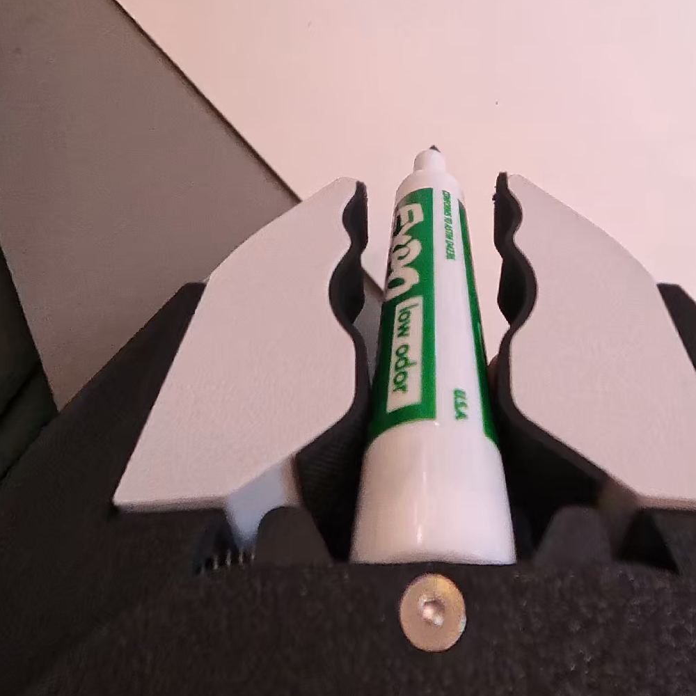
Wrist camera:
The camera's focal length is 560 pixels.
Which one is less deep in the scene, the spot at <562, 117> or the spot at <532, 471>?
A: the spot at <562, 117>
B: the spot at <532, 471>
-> B: the spot at <532, 471>
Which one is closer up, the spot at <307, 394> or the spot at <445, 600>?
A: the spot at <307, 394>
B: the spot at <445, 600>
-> B: the spot at <445, 600>
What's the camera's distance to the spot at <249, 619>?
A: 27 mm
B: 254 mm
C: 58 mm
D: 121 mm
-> C: 58 mm
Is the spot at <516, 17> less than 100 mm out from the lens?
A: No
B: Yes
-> A: No
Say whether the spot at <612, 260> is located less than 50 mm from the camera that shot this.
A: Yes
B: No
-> B: No
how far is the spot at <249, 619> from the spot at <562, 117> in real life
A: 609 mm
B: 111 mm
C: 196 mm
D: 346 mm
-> C: 196 mm
